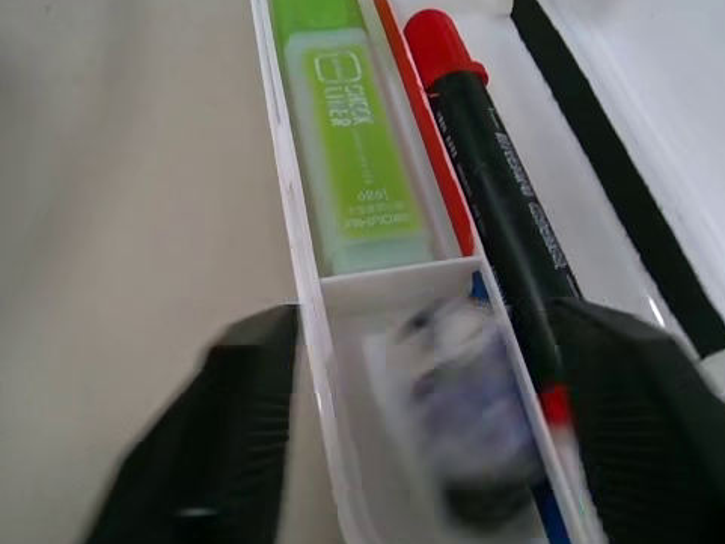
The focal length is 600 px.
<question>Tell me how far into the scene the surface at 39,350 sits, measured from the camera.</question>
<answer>13.5 cm</answer>
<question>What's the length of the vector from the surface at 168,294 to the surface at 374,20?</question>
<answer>11.0 cm</answer>
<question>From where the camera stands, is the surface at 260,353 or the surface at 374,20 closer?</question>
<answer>the surface at 260,353</answer>
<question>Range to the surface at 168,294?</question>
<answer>14.4 cm</answer>
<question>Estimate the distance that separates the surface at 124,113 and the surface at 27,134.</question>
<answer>2.6 cm</answer>
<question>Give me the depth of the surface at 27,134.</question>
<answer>16.6 cm</answer>
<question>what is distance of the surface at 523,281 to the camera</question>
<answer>13.5 cm</answer>
